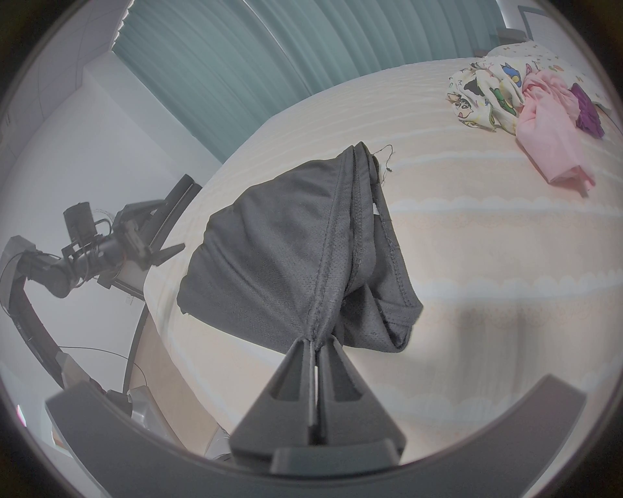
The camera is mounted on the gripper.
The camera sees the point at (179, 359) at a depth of 19 cm.
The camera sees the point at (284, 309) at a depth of 13 cm.
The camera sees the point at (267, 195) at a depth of 23 cm.
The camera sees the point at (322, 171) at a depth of 20 cm.
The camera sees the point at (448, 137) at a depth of 16 cm.
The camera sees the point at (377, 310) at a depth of 10 cm.
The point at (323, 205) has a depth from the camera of 16 cm.
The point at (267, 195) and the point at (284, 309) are 16 cm apart.
